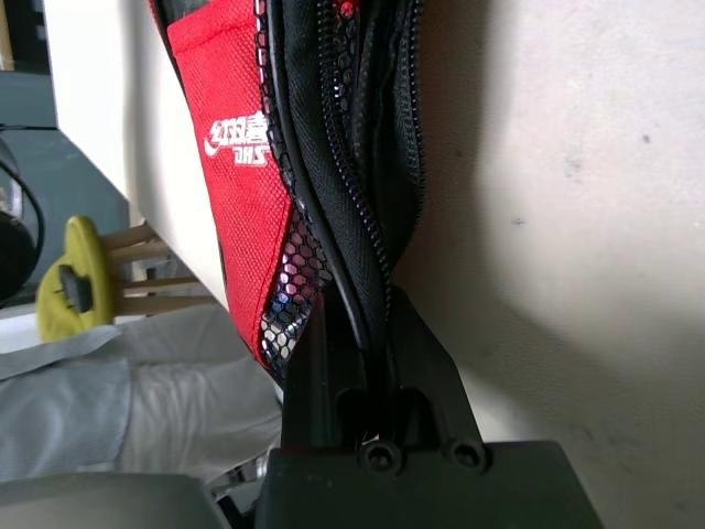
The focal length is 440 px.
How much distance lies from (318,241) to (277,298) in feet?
0.110

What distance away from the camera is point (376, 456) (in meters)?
0.067

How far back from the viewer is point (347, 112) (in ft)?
0.317

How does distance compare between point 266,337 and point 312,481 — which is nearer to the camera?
point 312,481

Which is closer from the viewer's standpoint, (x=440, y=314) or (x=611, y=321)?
(x=611, y=321)

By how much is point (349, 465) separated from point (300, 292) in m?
0.063

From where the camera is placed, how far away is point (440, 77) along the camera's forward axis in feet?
0.401

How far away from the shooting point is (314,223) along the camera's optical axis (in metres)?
0.097

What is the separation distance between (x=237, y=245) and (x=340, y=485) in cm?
8.7

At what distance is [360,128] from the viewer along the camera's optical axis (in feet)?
0.322

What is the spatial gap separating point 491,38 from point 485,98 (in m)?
0.014

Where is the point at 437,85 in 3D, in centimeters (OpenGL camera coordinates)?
(2.6, 5.1, -12.3)

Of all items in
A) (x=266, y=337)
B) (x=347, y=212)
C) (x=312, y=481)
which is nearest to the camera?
(x=312, y=481)

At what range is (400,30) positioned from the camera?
0.315 feet

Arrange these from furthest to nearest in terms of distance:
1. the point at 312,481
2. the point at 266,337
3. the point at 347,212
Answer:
1. the point at 266,337
2. the point at 347,212
3. the point at 312,481

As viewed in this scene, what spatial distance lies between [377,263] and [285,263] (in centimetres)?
3.2

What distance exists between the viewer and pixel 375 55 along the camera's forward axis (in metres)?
0.096

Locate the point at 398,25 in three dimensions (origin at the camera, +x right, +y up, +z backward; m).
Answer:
(0.011, 0.053, -0.096)

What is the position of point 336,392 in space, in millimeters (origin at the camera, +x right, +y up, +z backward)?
(-2, -26, -87)

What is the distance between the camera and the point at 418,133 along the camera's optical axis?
10.5 centimetres

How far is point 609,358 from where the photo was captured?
103 mm

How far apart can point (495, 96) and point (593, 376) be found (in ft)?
0.245

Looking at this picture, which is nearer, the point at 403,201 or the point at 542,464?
the point at 542,464
